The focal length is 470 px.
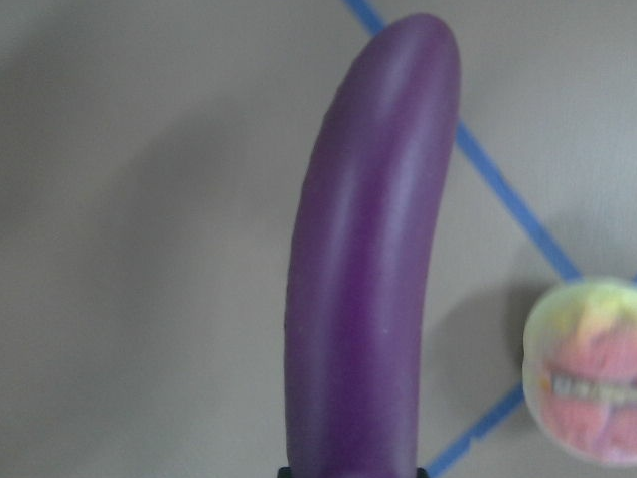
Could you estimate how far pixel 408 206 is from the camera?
0.354ft

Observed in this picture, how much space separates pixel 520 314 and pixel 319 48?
7.54 inches

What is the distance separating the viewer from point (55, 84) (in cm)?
25.8

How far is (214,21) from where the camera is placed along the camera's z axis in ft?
0.854

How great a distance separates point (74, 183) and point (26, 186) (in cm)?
2.7

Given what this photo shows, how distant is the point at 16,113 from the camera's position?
0.257 meters

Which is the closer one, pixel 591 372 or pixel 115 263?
pixel 591 372

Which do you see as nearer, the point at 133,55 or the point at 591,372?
the point at 591,372

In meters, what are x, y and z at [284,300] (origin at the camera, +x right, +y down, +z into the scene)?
(-0.020, 0.035, 0.268)

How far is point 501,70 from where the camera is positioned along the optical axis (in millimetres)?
268

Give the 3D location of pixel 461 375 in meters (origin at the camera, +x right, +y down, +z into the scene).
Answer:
(0.083, 0.080, 0.271)

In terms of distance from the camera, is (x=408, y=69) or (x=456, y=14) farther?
(x=456, y=14)

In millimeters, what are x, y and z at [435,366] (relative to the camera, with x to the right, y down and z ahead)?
(68, 74, 271)

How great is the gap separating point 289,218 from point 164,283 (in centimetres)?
8.0

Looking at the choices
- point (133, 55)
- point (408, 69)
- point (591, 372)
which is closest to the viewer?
point (408, 69)

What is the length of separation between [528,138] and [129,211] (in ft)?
0.760

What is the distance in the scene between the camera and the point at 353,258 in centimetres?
10.6

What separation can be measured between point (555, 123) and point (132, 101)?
241 mm

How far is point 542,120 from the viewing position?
0.885 ft

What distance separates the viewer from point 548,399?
0.215m

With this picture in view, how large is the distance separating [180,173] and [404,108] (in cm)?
18.2

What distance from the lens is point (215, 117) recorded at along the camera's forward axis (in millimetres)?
263

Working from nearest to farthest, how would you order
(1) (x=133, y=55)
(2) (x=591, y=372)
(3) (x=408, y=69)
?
(3) (x=408, y=69)
(2) (x=591, y=372)
(1) (x=133, y=55)
